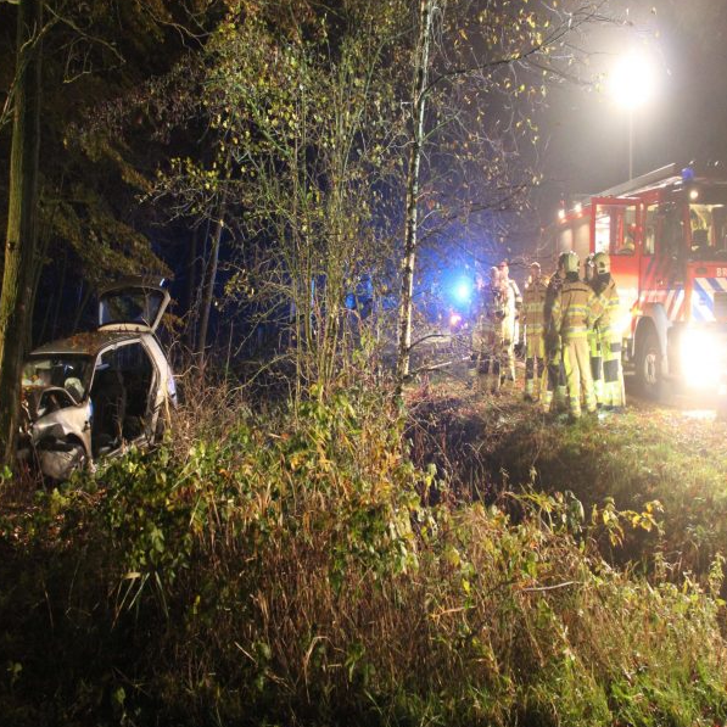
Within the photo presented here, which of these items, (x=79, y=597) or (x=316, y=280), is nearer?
(x=79, y=597)

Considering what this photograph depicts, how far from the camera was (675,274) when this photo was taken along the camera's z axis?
11145 millimetres

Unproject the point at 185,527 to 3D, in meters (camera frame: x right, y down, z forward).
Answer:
(-0.89, 0.82, 3.53)

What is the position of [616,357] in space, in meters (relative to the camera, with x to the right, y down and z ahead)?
(3.48, -0.08, 9.73)

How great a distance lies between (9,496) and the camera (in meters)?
5.62

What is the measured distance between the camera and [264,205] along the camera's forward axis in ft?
24.2

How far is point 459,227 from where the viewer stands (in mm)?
7629

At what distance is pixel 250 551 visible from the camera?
3564mm

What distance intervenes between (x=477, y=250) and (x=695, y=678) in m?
6.17

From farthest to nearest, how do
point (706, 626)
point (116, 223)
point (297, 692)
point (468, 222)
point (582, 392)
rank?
point (116, 223) → point (582, 392) → point (468, 222) → point (706, 626) → point (297, 692)

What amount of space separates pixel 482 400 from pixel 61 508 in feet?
24.0

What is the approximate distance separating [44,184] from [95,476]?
840 centimetres

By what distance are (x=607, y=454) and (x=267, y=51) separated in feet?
17.9

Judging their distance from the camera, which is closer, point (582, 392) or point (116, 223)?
point (582, 392)

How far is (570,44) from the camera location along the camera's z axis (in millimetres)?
6708

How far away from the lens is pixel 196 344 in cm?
1819

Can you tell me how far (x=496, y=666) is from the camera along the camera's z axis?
3.06 meters

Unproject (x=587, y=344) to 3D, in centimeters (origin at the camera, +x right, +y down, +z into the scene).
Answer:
(298, -26, 940)

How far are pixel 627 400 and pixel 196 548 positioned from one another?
973 cm

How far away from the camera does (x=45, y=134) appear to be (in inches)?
476

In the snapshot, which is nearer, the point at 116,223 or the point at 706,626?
the point at 706,626

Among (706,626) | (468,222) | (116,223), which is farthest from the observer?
(116,223)

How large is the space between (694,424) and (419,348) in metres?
3.96
